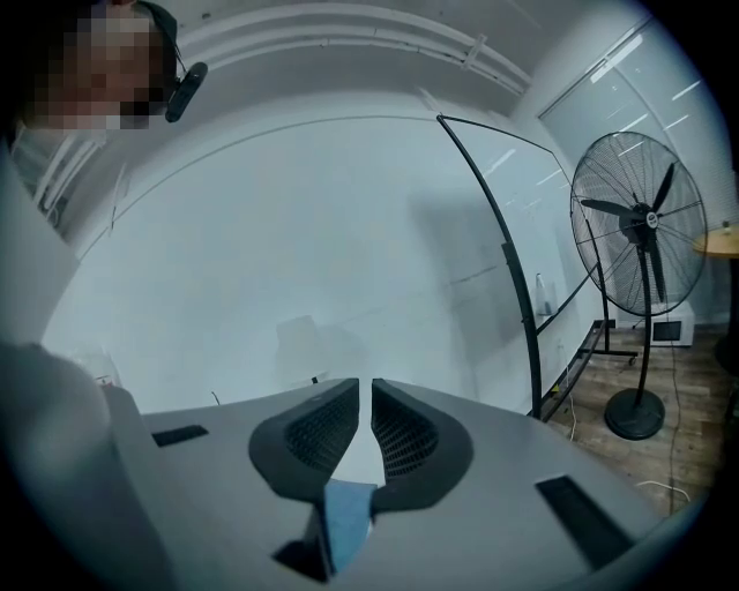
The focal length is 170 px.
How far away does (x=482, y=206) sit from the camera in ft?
2.792

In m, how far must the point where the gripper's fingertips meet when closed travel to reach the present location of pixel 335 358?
0.559

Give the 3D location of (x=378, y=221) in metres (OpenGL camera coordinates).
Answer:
(0.033, 0.306, -0.717)

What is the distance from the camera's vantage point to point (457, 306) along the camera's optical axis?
0.733 m

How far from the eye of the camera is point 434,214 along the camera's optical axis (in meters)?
0.776

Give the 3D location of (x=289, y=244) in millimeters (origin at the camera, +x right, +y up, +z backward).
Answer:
(-322, 190, -639)

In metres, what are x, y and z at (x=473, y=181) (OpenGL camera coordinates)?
(0.637, 0.679, -0.872)

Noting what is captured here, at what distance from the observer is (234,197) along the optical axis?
0.618 metres

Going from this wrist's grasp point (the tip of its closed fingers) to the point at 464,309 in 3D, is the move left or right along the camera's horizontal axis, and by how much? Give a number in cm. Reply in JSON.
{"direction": "right", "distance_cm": 43.9}

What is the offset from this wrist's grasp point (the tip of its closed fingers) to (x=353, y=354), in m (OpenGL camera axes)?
(-0.055, -0.184, -0.522)

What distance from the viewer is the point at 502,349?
755 mm

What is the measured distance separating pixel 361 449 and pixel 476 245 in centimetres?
107.3

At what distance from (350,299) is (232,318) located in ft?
1.544

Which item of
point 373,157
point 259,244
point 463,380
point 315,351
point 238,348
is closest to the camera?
point 315,351

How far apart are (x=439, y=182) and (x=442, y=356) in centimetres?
87.7

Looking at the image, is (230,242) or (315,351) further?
(230,242)

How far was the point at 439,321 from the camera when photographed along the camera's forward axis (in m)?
0.707

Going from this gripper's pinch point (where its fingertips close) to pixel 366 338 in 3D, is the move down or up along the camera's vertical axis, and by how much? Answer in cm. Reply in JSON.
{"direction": "down", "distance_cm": 12.5}

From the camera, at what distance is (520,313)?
80.7 centimetres

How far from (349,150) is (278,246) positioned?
0.615m

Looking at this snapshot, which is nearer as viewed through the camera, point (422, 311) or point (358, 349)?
point (358, 349)

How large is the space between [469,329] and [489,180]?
98.8 centimetres

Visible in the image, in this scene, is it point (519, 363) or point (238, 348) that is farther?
point (519, 363)

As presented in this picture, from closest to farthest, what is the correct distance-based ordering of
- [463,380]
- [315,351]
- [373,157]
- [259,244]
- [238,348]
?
1. [315,351]
2. [238,348]
3. [259,244]
4. [463,380]
5. [373,157]

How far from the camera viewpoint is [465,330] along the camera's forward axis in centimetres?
72.5

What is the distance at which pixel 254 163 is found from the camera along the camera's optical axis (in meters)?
0.653

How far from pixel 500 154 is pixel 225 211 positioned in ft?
6.349
